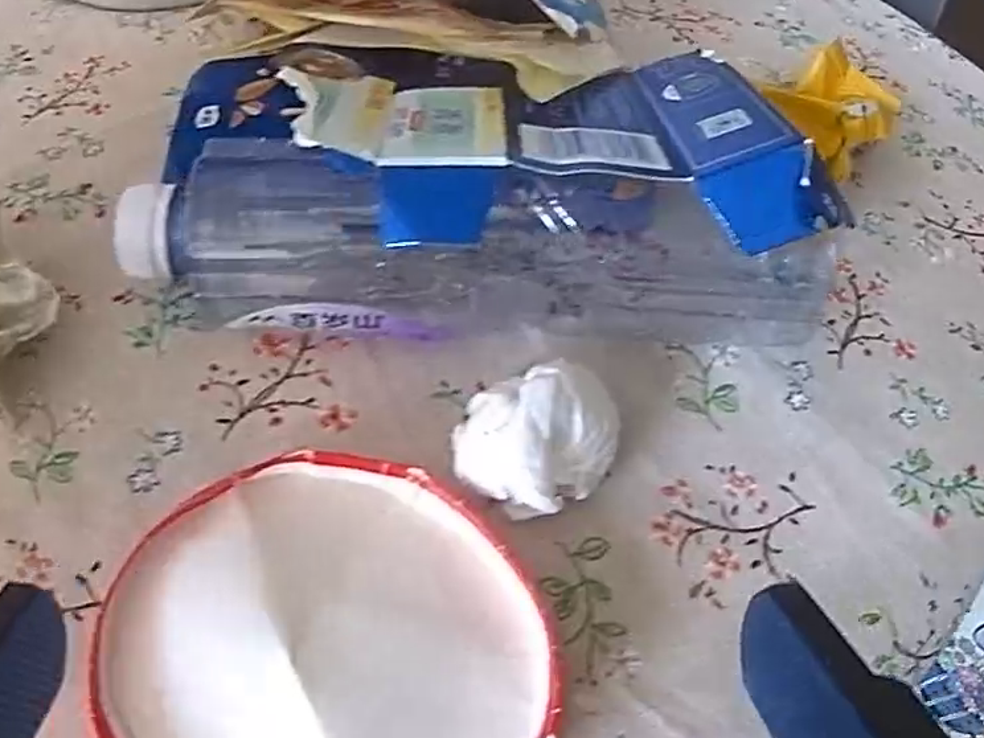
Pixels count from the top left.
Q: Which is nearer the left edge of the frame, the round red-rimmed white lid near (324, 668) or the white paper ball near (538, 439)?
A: The round red-rimmed white lid
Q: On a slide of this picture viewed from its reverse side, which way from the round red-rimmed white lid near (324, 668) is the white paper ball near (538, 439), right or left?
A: Left
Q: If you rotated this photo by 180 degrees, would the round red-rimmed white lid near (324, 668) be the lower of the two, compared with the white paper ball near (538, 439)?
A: No
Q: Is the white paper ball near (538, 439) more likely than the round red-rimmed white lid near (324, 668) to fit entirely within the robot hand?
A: Yes
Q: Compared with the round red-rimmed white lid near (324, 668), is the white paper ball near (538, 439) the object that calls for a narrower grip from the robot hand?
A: Yes
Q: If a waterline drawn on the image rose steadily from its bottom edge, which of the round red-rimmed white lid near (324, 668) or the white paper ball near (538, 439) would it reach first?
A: The round red-rimmed white lid
